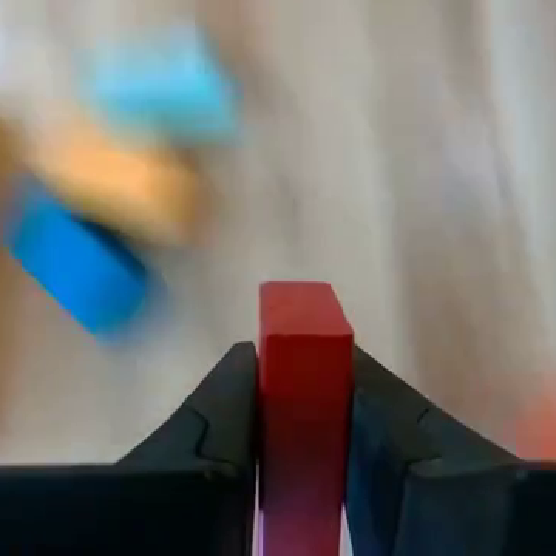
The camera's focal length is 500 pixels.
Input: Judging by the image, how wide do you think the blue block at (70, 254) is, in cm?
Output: Somewhere near 3.5 cm.
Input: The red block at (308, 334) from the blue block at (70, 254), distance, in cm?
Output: Close to 15.3 cm.
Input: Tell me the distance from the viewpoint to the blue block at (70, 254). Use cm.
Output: Roughly 20.3 cm.
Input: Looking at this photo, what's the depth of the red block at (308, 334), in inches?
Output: I'd say 3.0 in.
